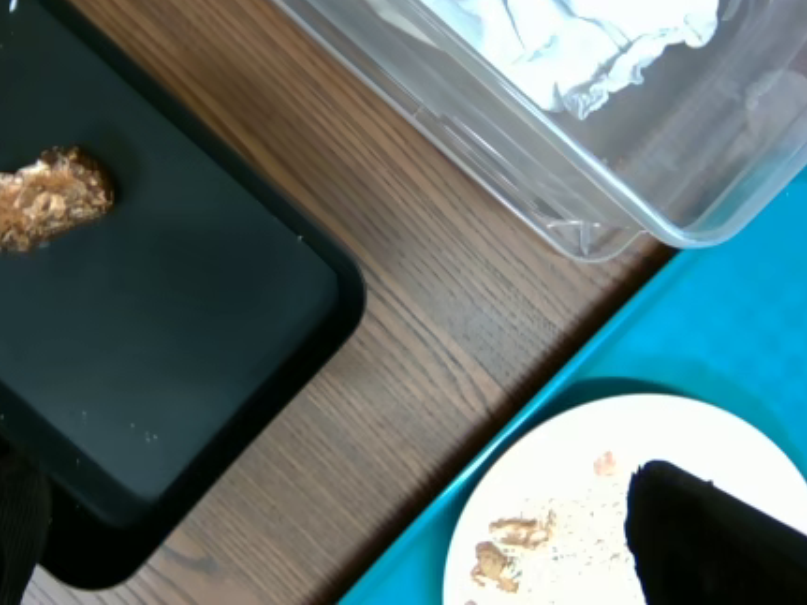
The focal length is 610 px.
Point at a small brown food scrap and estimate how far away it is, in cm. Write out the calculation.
Location: (29, 205)
Edge pixels: (23, 169), (53, 235)
Size in pixels = √((53 − 23)² + (235 − 169)²) = 72 px
Actual size ≈ 3.1 cm
Depth = focal length × actual size / size in pixels = 610 × 3.1 / 72 = 26.3 cm
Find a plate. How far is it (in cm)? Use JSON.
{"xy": [560, 472], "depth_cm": 29.6}
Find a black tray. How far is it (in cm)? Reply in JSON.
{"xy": [107, 353], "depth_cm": 29.4}
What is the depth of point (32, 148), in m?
0.29
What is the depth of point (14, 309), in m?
0.29
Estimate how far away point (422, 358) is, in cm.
30.2
